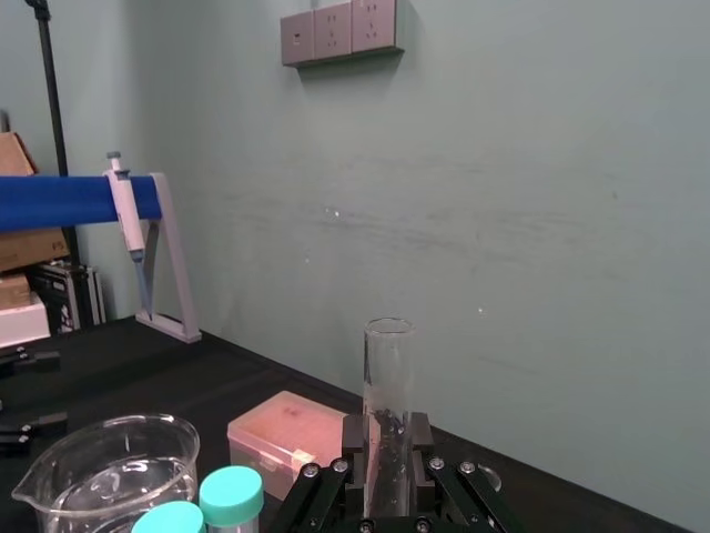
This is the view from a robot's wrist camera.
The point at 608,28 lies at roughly 572 mm from the camera.
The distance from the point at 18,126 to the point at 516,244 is 2191 mm.
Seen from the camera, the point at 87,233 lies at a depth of 1657 mm.
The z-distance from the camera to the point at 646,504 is 655 mm.
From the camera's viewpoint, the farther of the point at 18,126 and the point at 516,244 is the point at 18,126.
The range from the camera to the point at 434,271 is 799 mm.
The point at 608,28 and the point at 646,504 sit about 687 mm from each other.
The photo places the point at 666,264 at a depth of 583 mm.
